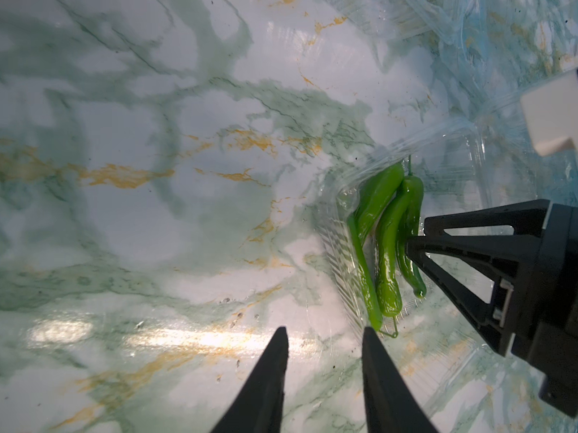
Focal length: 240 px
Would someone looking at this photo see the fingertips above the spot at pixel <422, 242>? No.
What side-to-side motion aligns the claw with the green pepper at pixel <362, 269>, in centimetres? Maybe 3.1 cm to the right.
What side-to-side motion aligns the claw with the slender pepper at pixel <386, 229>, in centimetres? Maybe 5.1 cm to the right.
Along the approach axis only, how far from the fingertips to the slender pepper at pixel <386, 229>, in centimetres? 9.3 cm in the pointing direction.
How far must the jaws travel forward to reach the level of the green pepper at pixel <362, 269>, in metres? Something like 0.073 m.
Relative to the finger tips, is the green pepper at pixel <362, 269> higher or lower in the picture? The green pepper at pixel <362, 269> is higher in the picture.
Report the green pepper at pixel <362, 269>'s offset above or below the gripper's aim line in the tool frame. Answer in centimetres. Go 3.0 cm down.
